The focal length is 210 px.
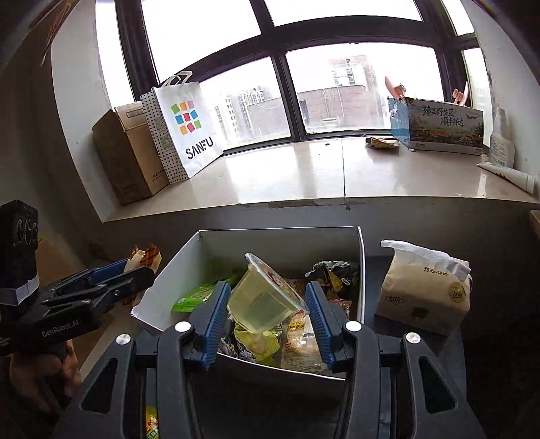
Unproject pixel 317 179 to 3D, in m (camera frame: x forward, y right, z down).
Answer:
(0.421, 0.110, -0.115)

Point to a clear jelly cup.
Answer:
(267, 297)

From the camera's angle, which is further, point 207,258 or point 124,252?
point 124,252

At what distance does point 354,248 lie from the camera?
287 mm

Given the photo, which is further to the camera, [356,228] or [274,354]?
[356,228]

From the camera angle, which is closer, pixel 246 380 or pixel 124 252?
pixel 246 380

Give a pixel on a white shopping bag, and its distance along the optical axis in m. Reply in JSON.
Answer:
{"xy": [182, 132], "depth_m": 0.703}

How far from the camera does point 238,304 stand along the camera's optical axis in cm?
12.6

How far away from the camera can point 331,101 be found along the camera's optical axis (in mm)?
693

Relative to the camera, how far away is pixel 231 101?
81.5 cm

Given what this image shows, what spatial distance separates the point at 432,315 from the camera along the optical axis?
192mm

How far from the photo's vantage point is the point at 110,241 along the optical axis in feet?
2.490

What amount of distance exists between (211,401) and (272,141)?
0.922m

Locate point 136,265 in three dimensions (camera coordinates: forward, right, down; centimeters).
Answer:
(17.2, -12.6, 3.0)

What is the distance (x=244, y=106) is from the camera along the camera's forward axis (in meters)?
0.818

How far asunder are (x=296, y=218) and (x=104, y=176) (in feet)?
2.794

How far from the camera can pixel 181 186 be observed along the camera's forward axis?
0.678 meters

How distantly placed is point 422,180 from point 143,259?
464 millimetres

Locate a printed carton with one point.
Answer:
[439, 127]

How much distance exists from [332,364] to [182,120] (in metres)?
0.881

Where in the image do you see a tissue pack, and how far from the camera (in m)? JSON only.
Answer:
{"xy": [424, 294], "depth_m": 0.196}

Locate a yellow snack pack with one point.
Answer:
[152, 422]

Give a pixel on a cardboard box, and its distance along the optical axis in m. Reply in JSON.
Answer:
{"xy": [127, 159], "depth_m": 0.622}
